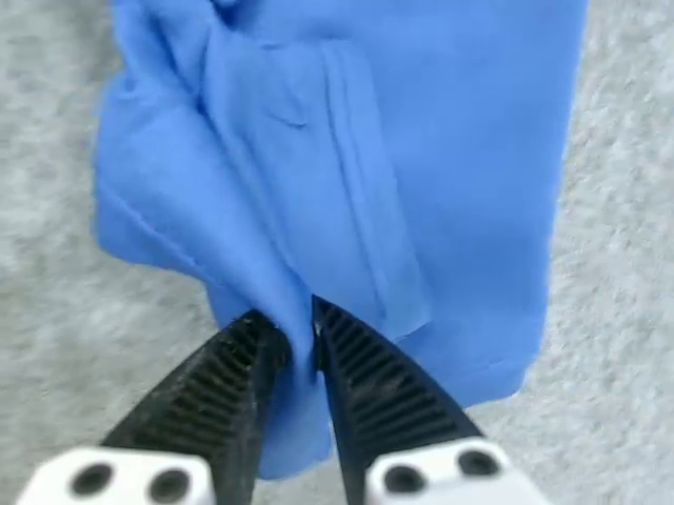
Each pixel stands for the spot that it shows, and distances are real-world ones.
Input: how far is it the point at <429, 396> to the point at <481, 453>
Output: About 1.6 cm.
Input: How far would I have to move to get from the point at <345, 164> to the point at <468, 247> in a straight line?
Output: About 5.7 cm.
Input: Find the real distance, not the image one, between the point at <522, 199> and the point at <218, 364>.
Output: About 12.2 cm.
